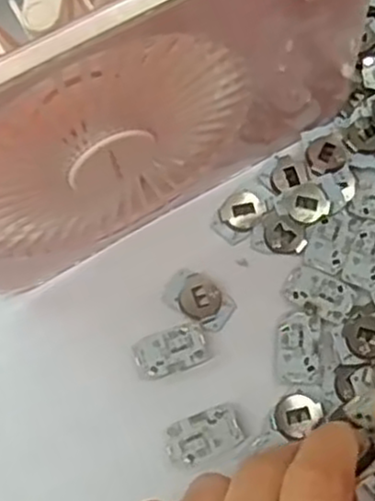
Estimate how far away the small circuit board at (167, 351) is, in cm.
30.7
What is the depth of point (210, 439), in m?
0.29
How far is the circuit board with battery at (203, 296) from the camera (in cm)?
31.7
